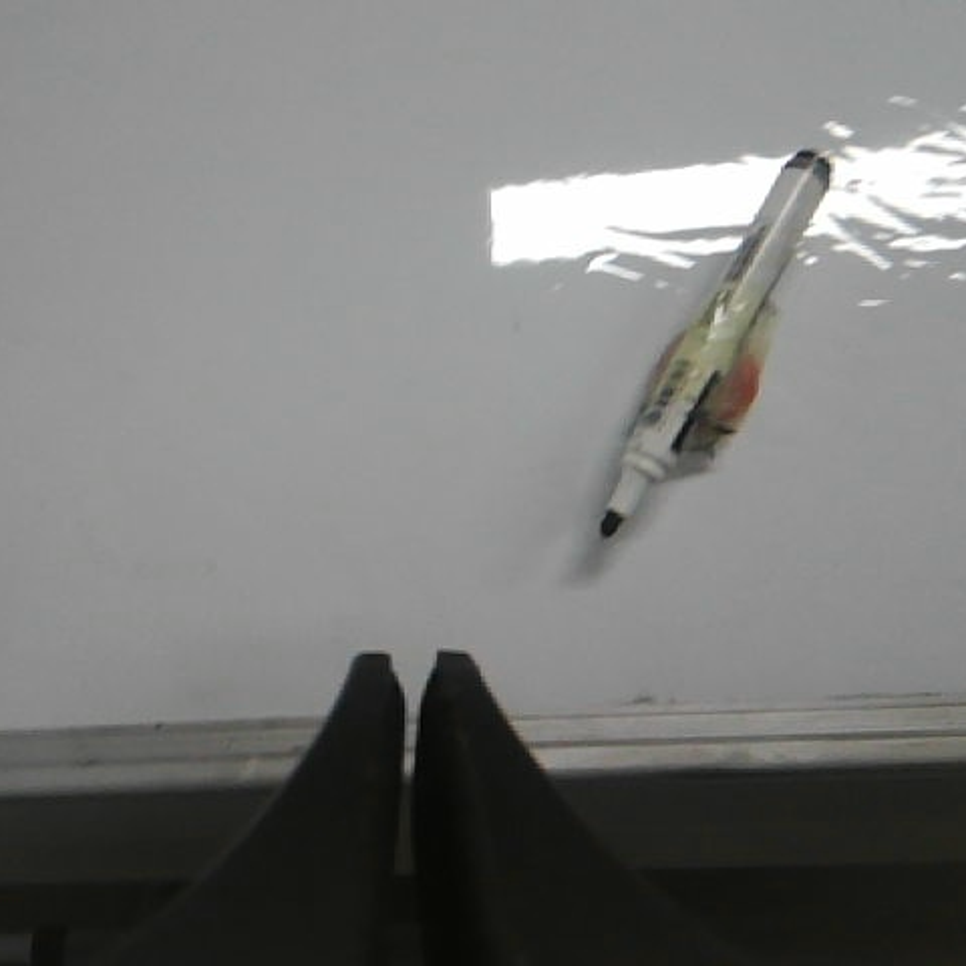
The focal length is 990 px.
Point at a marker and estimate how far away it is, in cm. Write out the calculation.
Location: (703, 383)
Endpoints: (615, 533), (830, 174)
Apparent span = sqrt((830 - 615)**2 + (533 - 174)**2) = 418 px
Real span ~ 12.9 cm
Depth = focal length * real span / apparent span = 990 * 12.9 / 418 = 30.6 cm
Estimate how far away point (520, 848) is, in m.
0.075
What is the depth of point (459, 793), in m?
0.083
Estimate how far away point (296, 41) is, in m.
0.351
